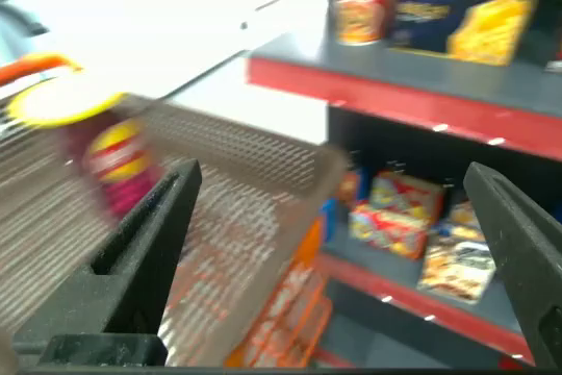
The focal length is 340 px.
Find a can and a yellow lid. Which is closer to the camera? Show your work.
Can: at (360, 21), depth ≈ 50.6 cm
Yellow lid: at (73, 97), depth ≈ 25.9 cm
Comparison: 25.9 < 50.6
Closer to the camera: yellow lid
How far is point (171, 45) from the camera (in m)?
1.847
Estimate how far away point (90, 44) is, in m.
1.502
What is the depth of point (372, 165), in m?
0.783
